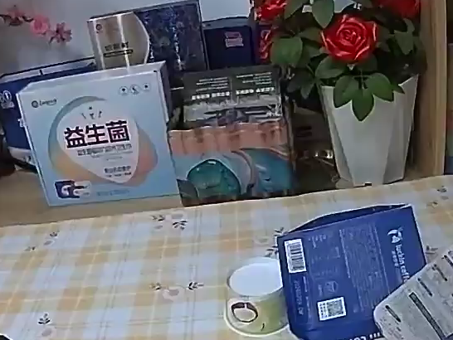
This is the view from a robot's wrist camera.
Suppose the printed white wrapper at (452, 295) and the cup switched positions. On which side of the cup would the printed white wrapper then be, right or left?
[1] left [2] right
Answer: [1] left
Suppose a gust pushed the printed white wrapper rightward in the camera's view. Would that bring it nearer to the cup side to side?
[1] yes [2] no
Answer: [2] no
